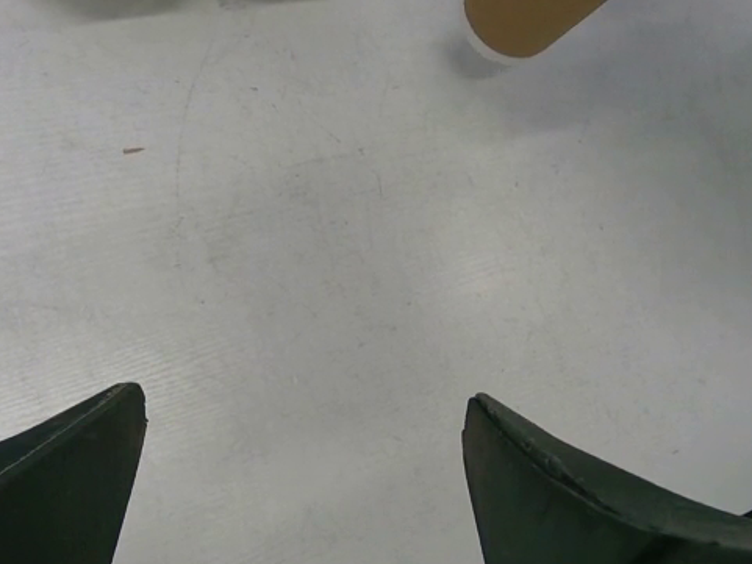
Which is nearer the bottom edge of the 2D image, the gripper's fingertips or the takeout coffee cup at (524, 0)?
the gripper's fingertips

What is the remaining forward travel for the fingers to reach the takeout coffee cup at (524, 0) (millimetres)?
about 269 millimetres

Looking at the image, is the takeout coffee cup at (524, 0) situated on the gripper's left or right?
right

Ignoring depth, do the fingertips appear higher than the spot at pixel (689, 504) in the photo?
yes

